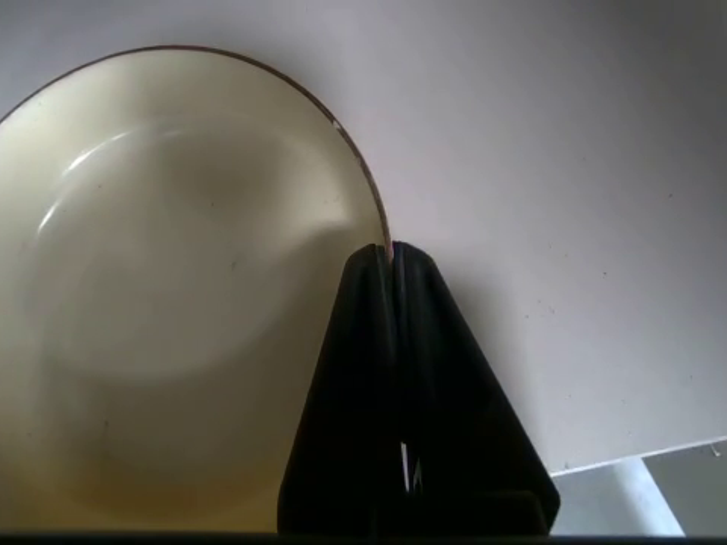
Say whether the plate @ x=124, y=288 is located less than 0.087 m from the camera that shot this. No
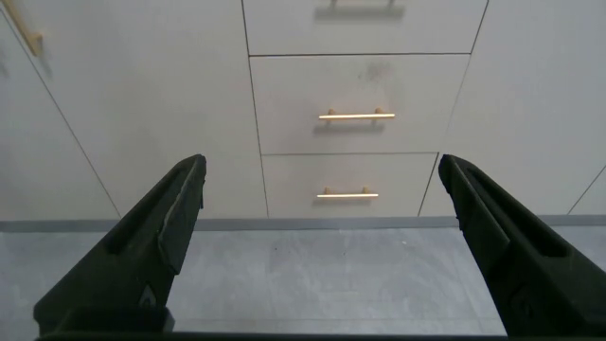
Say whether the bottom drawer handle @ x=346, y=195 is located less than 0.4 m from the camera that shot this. No
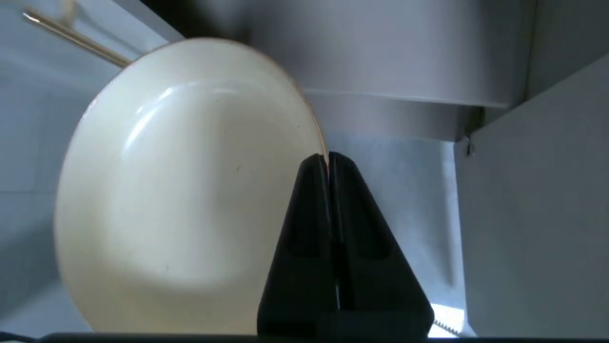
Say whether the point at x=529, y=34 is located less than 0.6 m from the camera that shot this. Yes
